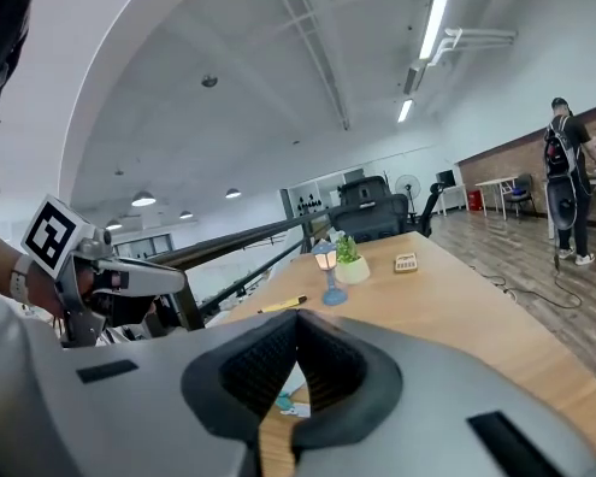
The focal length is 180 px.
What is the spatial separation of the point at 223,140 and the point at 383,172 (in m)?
4.549

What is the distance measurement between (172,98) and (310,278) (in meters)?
3.498

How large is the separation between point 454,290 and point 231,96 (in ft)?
12.476

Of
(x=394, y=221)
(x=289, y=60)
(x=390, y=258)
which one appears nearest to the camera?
(x=390, y=258)

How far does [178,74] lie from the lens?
1.718 meters

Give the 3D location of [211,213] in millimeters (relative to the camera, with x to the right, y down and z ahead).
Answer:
(-2800, -762, 5491)

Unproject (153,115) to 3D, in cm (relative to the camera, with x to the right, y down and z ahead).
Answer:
(-259.2, -211.8, 227.4)

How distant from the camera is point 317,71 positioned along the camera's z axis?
2419 millimetres

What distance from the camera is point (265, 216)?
534.6cm

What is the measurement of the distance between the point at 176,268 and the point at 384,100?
17.236 feet

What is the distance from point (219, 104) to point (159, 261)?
3.472 meters

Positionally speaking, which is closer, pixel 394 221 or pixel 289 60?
pixel 394 221

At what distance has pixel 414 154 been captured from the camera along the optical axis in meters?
4.444

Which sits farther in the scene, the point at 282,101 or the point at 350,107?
the point at 350,107

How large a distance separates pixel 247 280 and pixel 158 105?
11.141 feet

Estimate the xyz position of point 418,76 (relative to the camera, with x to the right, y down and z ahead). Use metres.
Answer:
(1.977, -2.598, 1.936)

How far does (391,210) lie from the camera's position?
1064 millimetres

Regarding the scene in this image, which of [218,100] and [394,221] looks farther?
[218,100]

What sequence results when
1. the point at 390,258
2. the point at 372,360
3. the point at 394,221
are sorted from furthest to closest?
the point at 394,221, the point at 390,258, the point at 372,360

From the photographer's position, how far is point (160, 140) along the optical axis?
9.836 ft

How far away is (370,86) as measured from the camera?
9.589 ft

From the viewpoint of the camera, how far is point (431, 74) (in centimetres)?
223.2

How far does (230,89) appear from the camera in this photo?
2398 millimetres
